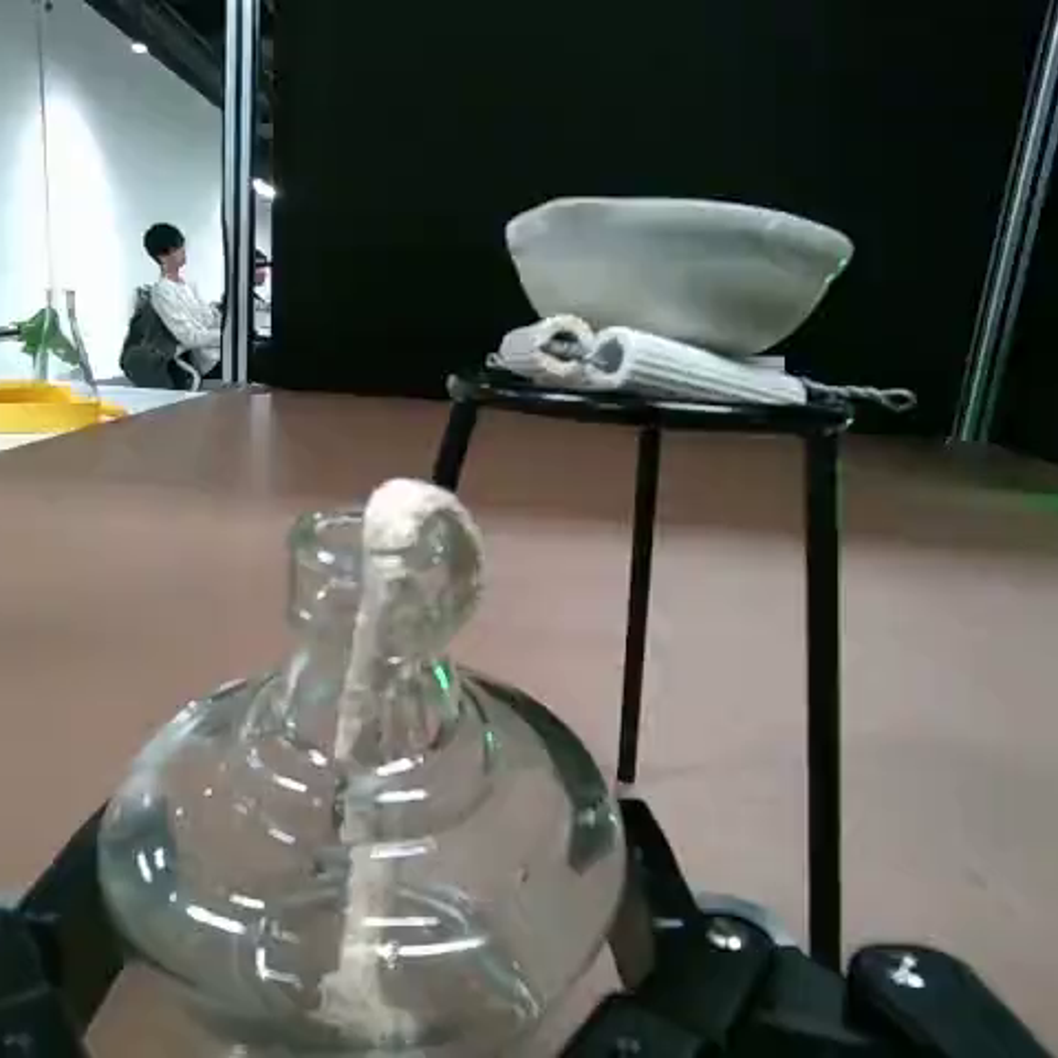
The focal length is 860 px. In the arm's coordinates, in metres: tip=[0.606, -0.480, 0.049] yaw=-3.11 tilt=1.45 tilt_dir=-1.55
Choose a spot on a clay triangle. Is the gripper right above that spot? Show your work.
Clay triangle: at (644, 366)
Going straight down, the gripper lands at: (373, 1038)
Gap right in the picture ≈ 0.041 m
Gap up in the picture ≈ 0.007 m
Picture right, in the arm's axes = (cos(yaw), sin(yaw)) = (cos(-3.11), sin(-3.11)) = (-1.000, -0.032)
Picture up, in the arm's axes = (-sin(yaw), cos(yaw)) = (0.032, -1.000)
Move = gap right · picture right + gap up · picture up = 0.041 · (-1.000, -0.032) + 0.007 · (0.032, -1.000) = (-0.041, -0.008) m
Target = tip + move = (0.606, -0.480) + (-0.041, -0.008) = (0.565, -0.488) m
Length of the move = √((-0.041)² + (-0.008)²) = 0.042 m
Lined up (within 0.02 m)? 0.042 ≥ 0.02, so no
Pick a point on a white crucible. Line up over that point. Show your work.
White crucible: at (679, 263)
Going straight down, the gripper lands at: (373, 1038)
Gap right in the picture ≈ 0.046 m
Gap up in the picture ≈ 0.013 m
Picture right, in the arm's axes = (cos(yaw), sin(yaw)) = (cos(-3.11), sin(-3.11)) = (-1.000, -0.032)
Picture up, in the arm's axes = (-sin(yaw), cos(yaw)) = (0.032, -1.000)
Move = gap right · picture right + gap up · picture up = 0.046 · (-1.000, -0.032) + 0.013 · (0.032, -1.000) = (-0.046, -0.014) m
Target = tip + move = (0.606, -0.480) + (-0.046, -0.014) = (0.560, -0.494) m
Length of the move = √((-0.046)² + (-0.014)²) = 0.048 m
Lined up to begin with (within 0.02 m)? 0.048 ≥ 0.02, so no
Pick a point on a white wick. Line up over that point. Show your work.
White wick: at (415, 516)
Going straight down, the gripper lands at: (373, 1038)
Gap right in the picture ≈ 0.004 m
Gap up in the picture ≈ -0.027 m (measured in the arm's xy plane; from this camera angle, the point appears above the landing spot)
Picture right, in the arm's axes = (cos(yaw), sin(yaw)) = (cos(-3.11), sin(-3.11)) = (-1.000, -0.032)
Picture up, in the arm's axes = (-sin(yaw), cos(yaw)) = (0.032, -1.000)
Move = gap right · picture right + gap up · picture up = 0.004 · (-1.000, -0.032) + (-0.027) · (0.032, -1.000) = (-0.005, 0.027) m
Target = tip + move = (0.606, -0.480) + (-0.005, 0.027) = (0.601, -0.453) m
Length of the move = √((-0.005)² + 0.027²) = 0.027 m
Lined up to begin with (within 0.02 m)? 0.027 ≥ 0.02, so no
